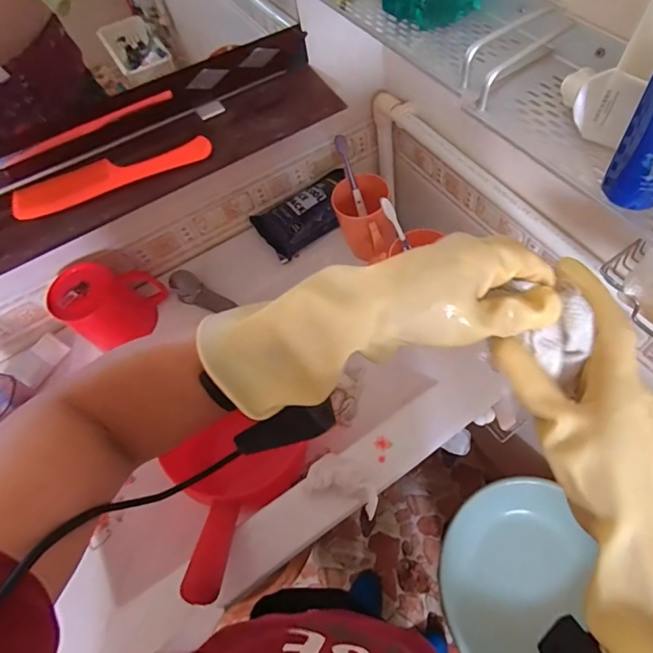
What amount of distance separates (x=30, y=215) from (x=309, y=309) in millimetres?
402

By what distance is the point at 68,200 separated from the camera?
51.8cm

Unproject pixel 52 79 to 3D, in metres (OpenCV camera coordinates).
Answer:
(-0.549, -0.506, 0.921)

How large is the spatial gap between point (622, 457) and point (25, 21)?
0.933 m

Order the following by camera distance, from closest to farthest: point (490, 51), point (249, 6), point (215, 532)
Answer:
1. point (490, 51)
2. point (215, 532)
3. point (249, 6)

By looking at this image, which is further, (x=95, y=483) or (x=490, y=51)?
(x=490, y=51)

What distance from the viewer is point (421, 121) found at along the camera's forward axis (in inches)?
23.87

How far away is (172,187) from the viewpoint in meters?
0.513

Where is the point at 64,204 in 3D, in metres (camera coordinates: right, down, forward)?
(-0.287, -0.139, 0.517)

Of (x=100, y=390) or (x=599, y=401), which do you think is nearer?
(x=599, y=401)

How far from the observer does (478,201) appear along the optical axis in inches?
24.68

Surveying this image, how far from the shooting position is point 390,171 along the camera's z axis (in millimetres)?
785

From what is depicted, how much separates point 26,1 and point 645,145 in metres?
0.857

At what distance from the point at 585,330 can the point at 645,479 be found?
0.090m

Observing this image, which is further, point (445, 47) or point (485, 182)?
point (485, 182)

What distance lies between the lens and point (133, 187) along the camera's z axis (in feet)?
1.690

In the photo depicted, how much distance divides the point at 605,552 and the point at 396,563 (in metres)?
1.133

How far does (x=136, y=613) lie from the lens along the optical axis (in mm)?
521

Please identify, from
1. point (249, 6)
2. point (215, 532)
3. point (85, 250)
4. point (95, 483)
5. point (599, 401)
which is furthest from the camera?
point (249, 6)

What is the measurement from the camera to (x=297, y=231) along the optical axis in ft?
2.267

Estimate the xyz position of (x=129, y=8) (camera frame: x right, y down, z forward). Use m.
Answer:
(-0.994, -1.628, 2.234)

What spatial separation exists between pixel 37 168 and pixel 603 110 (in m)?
0.579

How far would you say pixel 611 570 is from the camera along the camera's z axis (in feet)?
0.804
